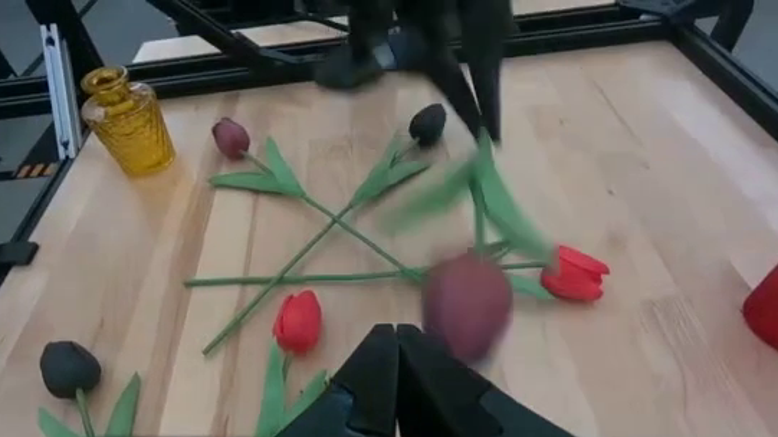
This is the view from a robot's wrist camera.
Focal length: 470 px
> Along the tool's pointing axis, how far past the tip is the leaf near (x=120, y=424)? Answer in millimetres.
157
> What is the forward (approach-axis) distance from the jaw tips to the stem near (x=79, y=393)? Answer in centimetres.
17.4
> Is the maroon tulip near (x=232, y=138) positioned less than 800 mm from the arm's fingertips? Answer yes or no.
yes
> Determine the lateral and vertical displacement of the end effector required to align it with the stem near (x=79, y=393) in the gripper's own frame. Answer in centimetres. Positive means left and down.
(20.4, 14.5)
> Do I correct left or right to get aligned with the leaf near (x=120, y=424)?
left
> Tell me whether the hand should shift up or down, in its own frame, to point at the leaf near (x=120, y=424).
down
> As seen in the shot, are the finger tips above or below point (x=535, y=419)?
above
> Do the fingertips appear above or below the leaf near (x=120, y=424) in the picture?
above
